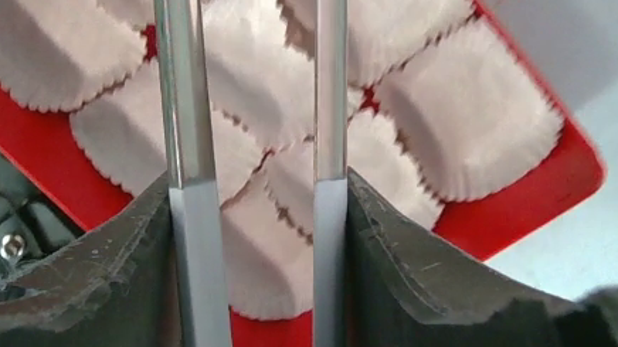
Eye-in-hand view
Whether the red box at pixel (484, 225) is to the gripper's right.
yes
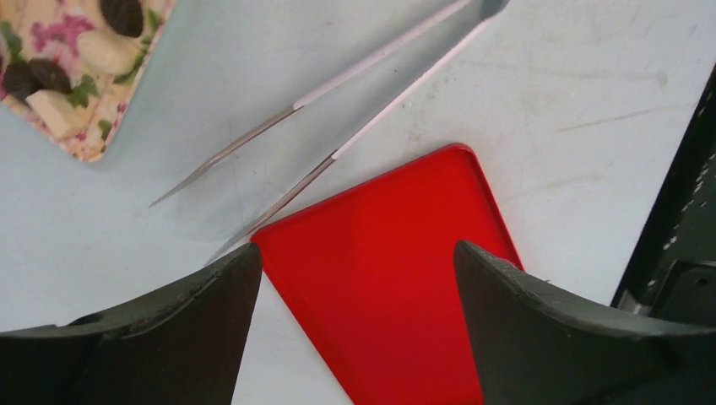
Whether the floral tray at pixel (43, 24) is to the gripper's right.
no
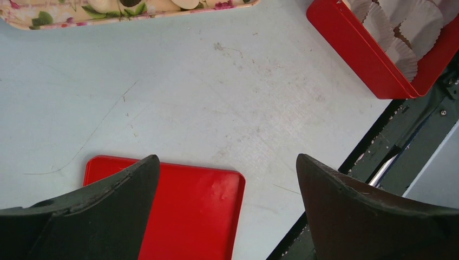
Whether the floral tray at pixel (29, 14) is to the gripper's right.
no
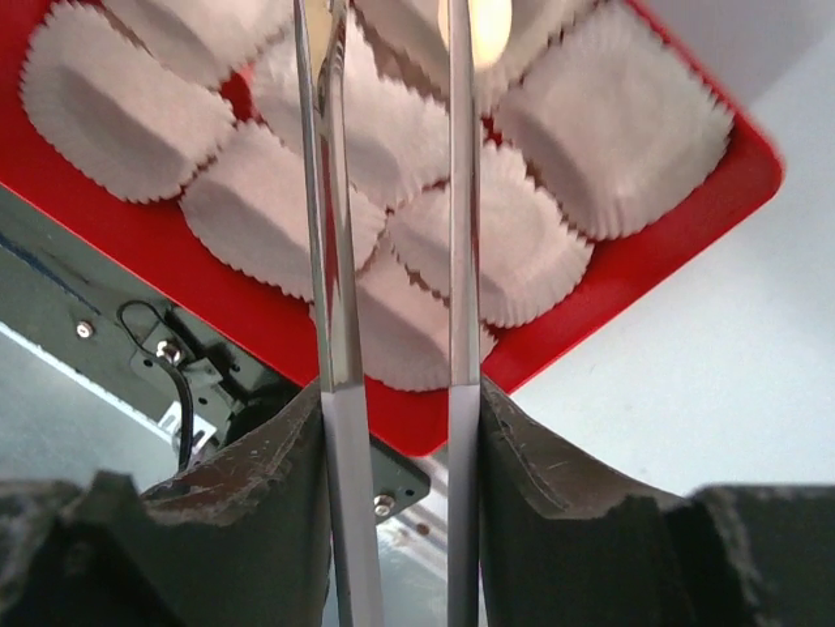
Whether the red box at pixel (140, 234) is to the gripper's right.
no
